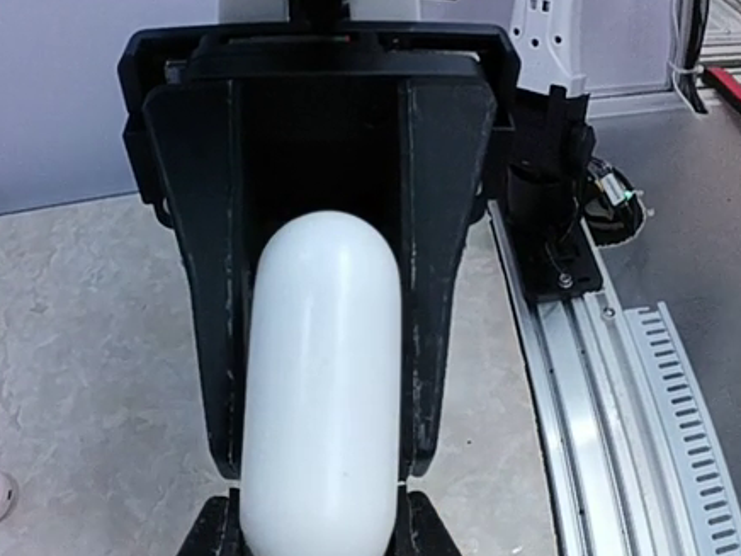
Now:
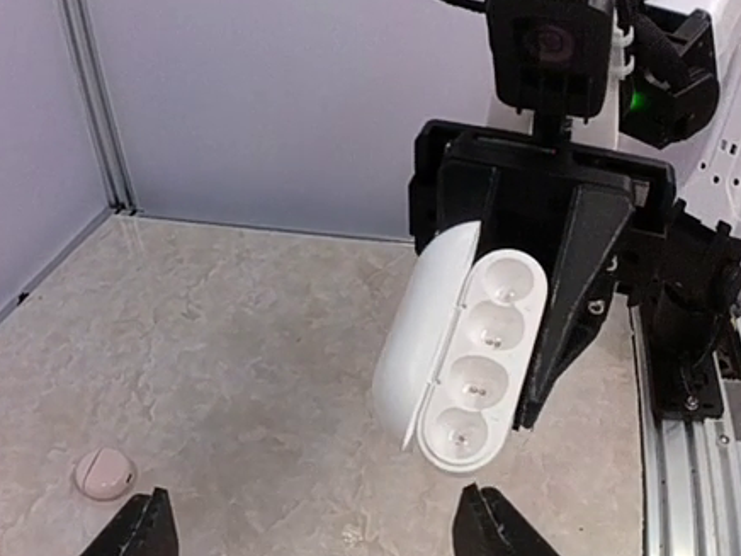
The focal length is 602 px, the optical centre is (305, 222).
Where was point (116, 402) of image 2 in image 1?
out of view
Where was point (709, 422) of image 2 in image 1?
[589, 296]
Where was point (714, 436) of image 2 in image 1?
[598, 310]
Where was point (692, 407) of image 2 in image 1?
[566, 284]
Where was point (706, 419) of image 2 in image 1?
[585, 293]
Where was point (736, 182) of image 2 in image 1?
[558, 40]
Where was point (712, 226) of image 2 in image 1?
[545, 91]
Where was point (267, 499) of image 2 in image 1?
[142, 482]
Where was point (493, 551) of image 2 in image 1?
on the gripper
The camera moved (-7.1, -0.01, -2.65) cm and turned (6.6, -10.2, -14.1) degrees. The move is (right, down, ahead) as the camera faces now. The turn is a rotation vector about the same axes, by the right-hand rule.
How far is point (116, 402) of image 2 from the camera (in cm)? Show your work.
In image 1: out of view, so can't triangulate
Depth: about 54.5 cm
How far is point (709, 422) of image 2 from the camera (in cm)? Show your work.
In image 1: (589, 296)
Lens distortion: too large to triangulate
Depth: about 42.4 cm
